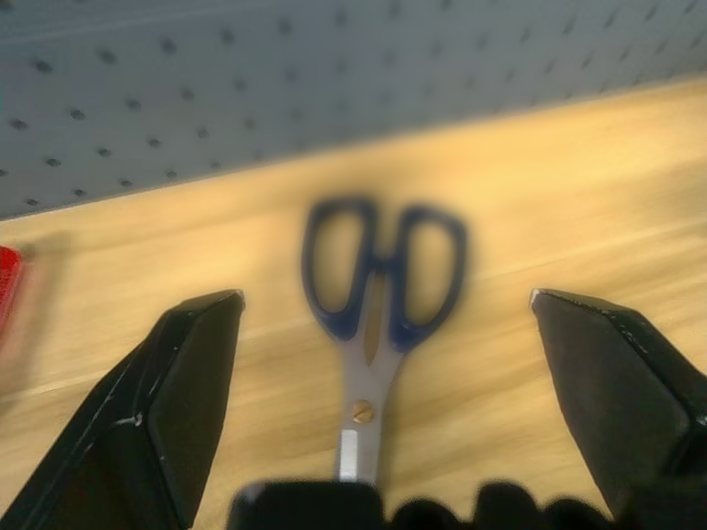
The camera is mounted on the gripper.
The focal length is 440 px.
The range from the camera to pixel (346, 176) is 9.6 inches.
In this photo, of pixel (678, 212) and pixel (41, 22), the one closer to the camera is pixel (41, 22).
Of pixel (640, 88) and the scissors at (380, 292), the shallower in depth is the scissors at (380, 292).
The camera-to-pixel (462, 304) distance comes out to 8.2 inches.
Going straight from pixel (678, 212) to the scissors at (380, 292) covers 6.7 inches.
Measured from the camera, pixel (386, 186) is 9.4 inches away.
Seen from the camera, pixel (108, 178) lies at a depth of 8.8 inches.
